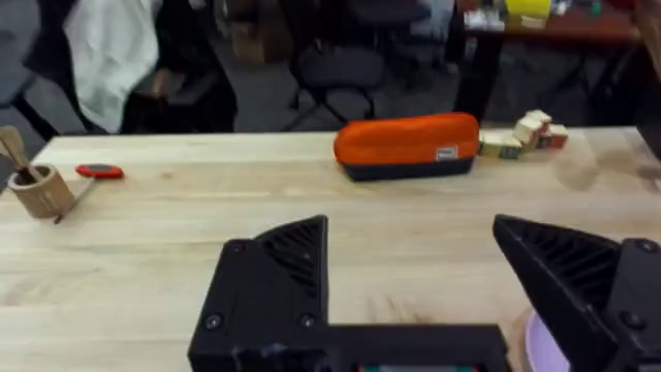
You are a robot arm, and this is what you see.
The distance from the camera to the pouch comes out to 58 centimetres.
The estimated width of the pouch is 9 centimetres.
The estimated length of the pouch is 23 centimetres.
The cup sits 49 centimetres from the camera.
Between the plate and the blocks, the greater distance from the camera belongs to the blocks.
